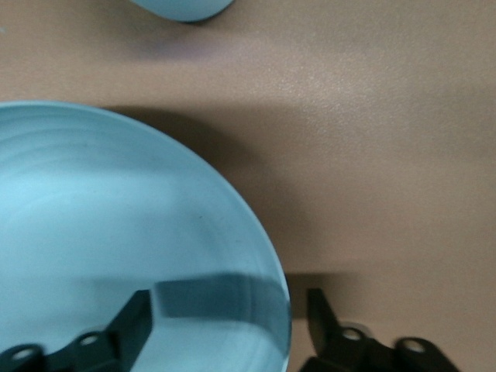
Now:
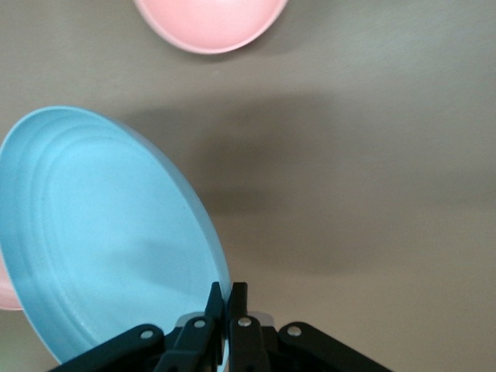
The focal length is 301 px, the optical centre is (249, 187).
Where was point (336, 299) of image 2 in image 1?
out of view
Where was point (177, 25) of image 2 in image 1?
out of view
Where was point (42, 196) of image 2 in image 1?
out of view
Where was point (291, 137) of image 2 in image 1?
out of view
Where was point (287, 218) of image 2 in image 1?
out of view
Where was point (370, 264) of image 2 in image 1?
out of view
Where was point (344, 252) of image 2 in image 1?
out of view
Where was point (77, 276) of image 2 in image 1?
out of view
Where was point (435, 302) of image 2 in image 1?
out of view
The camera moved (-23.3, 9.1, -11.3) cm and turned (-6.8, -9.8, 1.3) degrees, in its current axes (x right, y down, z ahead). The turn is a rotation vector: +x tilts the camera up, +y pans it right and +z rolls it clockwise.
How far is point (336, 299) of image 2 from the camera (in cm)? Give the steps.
Same point in image 1: out of view, so can't triangulate
Estimated depth ~ 37.1 cm
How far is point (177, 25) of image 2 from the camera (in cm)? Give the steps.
Same point in image 1: out of view, so can't triangulate
Estimated depth ~ 26.6 cm
